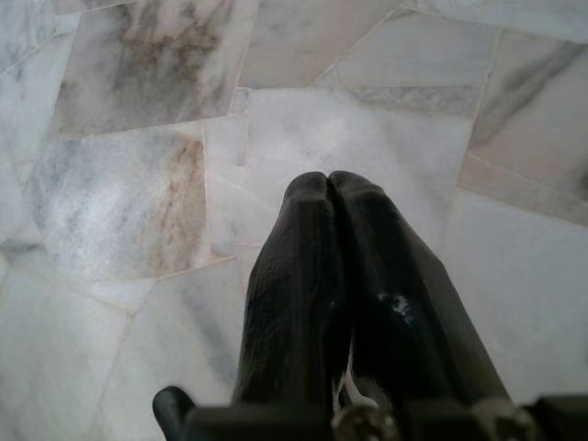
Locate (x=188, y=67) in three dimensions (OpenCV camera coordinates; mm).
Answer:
(-219, -325, 798)

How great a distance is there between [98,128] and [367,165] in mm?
587

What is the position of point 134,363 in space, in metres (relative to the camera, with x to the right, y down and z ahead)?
(-0.298, 0.277, 0.712)

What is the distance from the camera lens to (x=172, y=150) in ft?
2.53

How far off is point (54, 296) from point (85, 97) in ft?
1.45

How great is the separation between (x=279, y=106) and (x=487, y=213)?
43.7cm

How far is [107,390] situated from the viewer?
71.7 centimetres

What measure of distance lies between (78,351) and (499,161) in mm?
880

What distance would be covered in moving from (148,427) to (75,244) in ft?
1.28

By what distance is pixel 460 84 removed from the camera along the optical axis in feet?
2.29

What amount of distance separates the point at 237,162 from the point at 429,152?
1.200 feet

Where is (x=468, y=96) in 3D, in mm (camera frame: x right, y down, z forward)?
(333, -228, 691)

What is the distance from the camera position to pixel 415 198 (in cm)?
67.2

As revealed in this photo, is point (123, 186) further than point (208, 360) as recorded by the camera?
Yes

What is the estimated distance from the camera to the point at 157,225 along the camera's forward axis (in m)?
0.75

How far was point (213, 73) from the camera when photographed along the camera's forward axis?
0.78 metres

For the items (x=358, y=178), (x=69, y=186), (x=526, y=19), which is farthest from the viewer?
(x=69, y=186)

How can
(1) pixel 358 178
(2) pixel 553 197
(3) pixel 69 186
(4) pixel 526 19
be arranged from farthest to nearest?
1. (3) pixel 69 186
2. (4) pixel 526 19
3. (2) pixel 553 197
4. (1) pixel 358 178

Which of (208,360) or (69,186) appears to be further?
(69,186)

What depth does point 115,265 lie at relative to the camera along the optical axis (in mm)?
752

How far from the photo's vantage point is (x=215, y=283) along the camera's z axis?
0.70m

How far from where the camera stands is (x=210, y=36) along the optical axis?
80.1cm

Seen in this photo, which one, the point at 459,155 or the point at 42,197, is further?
the point at 42,197
